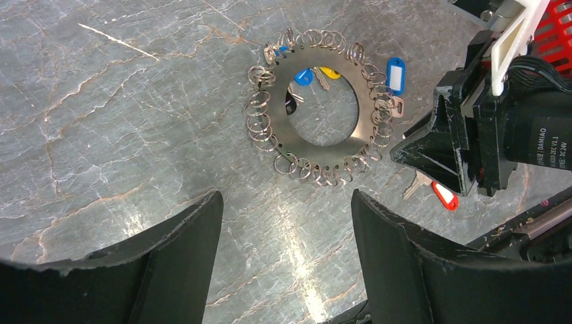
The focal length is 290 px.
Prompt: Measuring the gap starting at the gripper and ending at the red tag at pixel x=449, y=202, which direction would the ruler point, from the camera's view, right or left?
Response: Right.

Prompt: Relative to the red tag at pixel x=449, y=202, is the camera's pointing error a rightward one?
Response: No.

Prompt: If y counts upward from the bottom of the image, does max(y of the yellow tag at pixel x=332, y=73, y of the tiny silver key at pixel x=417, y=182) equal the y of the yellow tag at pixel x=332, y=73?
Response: Yes.

